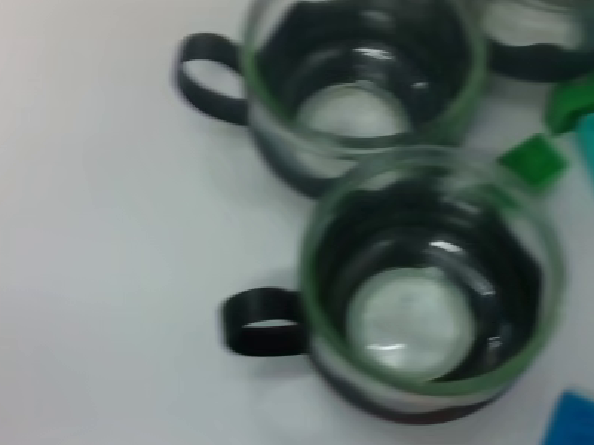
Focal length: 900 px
Operator: With the gripper camera fixed, should the teacup be shifted right or left to centre it horizontally?
Robot: left
Operator: Is the teacup narrow enough for the fingers, given they open to 0.11 m? Write 1 for yes and 0 for no.
Robot: 1
